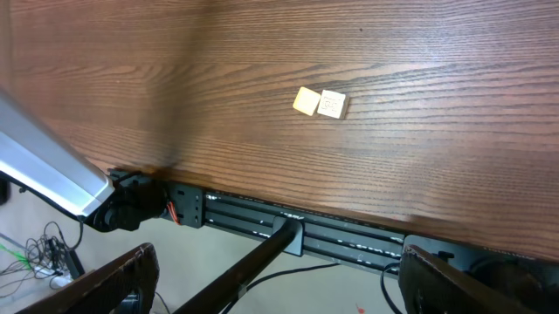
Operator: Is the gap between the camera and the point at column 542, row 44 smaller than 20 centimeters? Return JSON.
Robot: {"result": false}
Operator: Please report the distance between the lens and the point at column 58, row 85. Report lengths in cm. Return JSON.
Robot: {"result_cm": 65}
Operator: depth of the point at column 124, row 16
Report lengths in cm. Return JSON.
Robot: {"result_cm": 54}
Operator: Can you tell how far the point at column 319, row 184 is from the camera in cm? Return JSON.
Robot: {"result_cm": 40}
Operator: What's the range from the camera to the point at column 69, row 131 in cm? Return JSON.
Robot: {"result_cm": 65}
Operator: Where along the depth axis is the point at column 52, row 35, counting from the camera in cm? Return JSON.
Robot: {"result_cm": 64}
